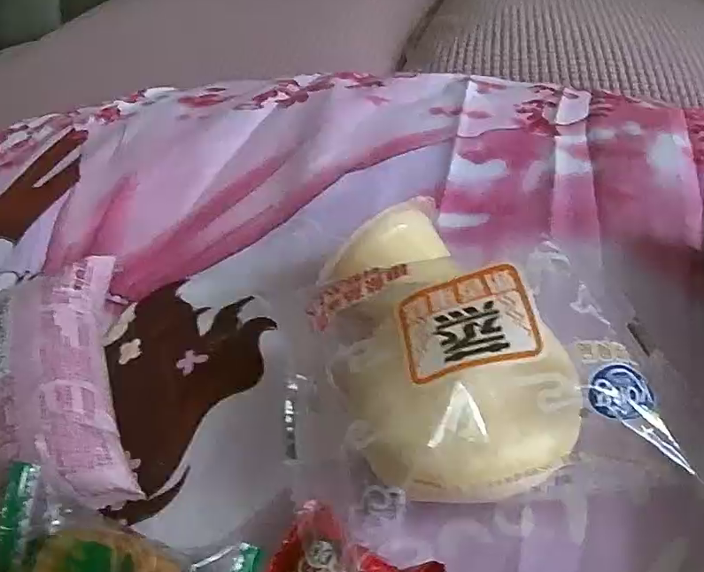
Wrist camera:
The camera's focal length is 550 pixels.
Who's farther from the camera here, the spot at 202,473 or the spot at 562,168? the spot at 562,168
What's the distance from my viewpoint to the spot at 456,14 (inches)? ~17.8 inches
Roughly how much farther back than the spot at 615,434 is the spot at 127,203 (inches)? ~5.9 inches
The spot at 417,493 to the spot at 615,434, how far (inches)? ~1.8 inches
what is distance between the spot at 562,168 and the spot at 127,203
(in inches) ~8.0 inches
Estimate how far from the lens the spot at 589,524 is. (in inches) ~4.7 inches
